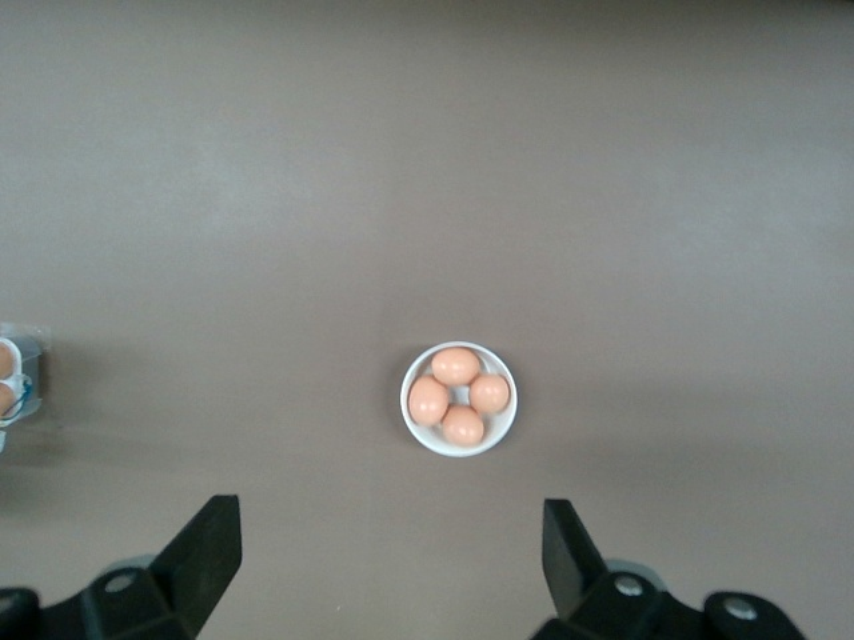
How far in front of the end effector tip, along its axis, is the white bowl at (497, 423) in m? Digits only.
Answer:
0.369
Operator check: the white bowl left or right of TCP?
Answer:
right
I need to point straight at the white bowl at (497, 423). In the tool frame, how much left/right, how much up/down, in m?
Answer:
right: 0.084 / down: 0.090
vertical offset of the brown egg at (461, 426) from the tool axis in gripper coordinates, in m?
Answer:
down: 0.088
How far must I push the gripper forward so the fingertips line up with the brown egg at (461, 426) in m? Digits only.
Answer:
0.356
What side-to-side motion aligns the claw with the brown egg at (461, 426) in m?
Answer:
right: 0.046
